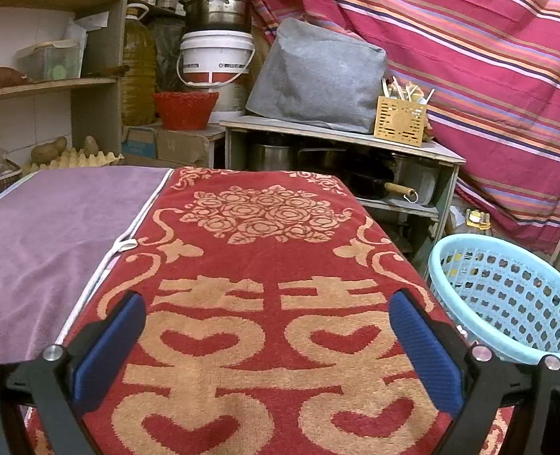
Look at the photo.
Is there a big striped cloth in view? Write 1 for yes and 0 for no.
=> 1
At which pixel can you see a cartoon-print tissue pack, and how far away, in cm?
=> This image doesn't seem to have a cartoon-print tissue pack in it.
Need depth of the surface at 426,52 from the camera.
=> Maybe 91.4cm.
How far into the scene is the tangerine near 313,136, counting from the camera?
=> I can't answer that: there isn't a tangerine in the photo.
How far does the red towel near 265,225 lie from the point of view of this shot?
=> That's 39.3cm.
